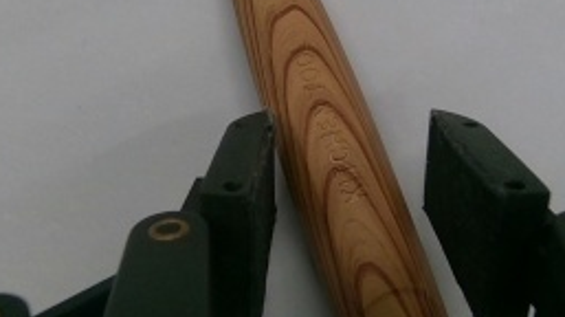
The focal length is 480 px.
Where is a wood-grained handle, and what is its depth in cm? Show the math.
Location: (348, 197)
Endpoints: (282, 156), (372, 122)
Size in pixels = sqrt((372 - 282)**2 + (156 - 122)**2) = 96 px
Real size ~ 2.1 cm
Distance from the camera = focal length * real size / size in pixels = 480 * 2.1 / 96 = 10.5 cm
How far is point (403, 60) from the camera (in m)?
0.128
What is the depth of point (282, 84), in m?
0.107
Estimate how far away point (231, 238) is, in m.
0.070
